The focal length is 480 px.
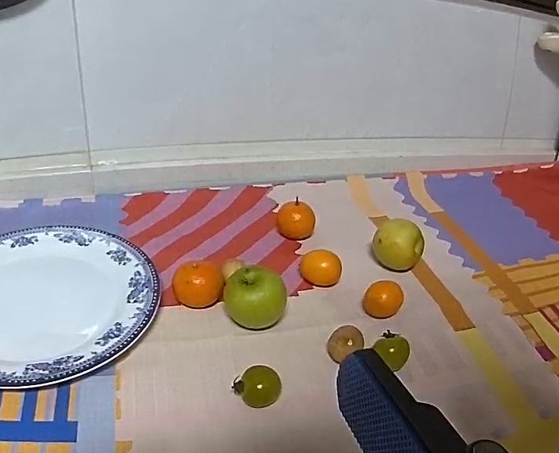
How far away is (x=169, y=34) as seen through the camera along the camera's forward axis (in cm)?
47.3

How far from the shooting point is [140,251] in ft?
1.421

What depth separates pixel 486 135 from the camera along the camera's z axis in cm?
66.0

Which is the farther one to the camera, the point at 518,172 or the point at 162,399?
the point at 518,172

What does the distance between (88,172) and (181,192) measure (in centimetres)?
11.0

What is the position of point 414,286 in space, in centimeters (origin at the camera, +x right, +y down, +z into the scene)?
(13.2, 5.6, 44.7)

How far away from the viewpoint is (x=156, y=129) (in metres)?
0.524

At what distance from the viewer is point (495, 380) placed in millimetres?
348

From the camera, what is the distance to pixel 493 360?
0.367 meters

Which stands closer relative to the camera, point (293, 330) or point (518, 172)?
point (293, 330)

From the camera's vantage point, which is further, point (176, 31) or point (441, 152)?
point (441, 152)

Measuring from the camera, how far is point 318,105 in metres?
0.565

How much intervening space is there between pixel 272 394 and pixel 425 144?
0.440 m

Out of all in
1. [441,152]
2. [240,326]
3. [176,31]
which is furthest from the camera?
[441,152]

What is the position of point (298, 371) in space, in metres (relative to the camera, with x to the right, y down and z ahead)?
(0.018, 0.106, 0.344)

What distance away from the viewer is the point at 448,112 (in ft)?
2.042

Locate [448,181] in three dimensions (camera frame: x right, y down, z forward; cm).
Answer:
(23.6, -5.9, 63.2)

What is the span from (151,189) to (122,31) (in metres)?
0.184

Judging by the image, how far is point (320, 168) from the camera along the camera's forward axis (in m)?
0.589

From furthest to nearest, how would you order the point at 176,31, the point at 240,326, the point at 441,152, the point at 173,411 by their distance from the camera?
the point at 441,152
the point at 176,31
the point at 240,326
the point at 173,411

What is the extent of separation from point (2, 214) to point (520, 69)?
72.7 cm

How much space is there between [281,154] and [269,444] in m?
0.365

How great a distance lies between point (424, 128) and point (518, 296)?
27.1 centimetres
